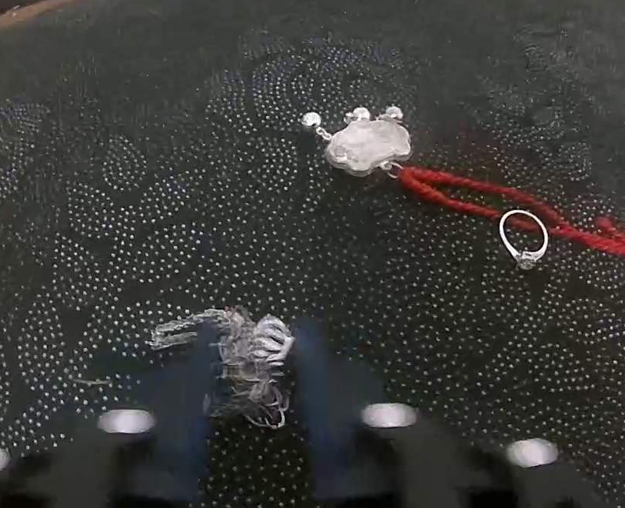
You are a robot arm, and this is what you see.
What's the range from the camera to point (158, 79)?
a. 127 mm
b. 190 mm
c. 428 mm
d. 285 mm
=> b. 190 mm
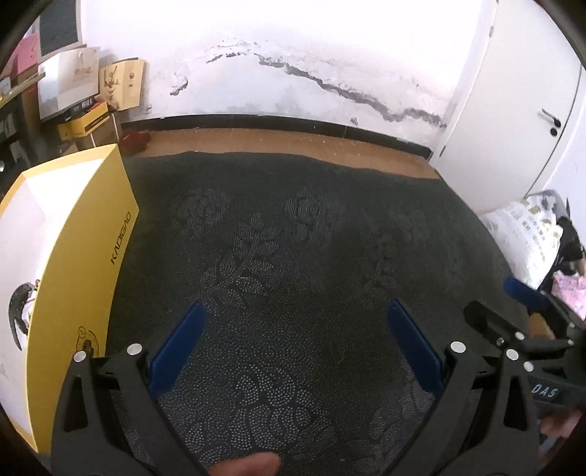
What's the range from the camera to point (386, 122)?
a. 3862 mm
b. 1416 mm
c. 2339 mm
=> b. 1416 mm
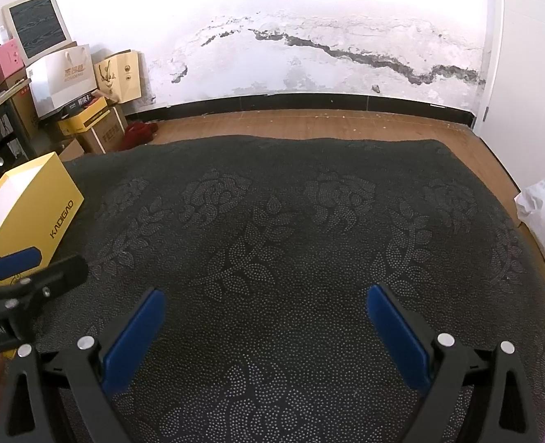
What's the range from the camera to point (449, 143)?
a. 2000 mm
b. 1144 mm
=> b. 1144 mm
